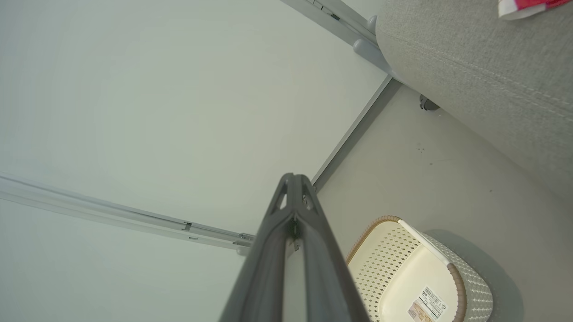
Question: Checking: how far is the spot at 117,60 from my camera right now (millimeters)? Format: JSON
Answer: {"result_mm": 682}

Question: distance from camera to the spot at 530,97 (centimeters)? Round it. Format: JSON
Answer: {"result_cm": 17}

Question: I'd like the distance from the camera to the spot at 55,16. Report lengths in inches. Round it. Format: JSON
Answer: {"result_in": 24}

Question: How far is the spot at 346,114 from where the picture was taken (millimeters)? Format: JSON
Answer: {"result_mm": 841}

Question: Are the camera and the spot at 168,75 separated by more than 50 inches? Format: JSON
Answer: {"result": false}

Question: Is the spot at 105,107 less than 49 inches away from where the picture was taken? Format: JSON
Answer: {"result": true}

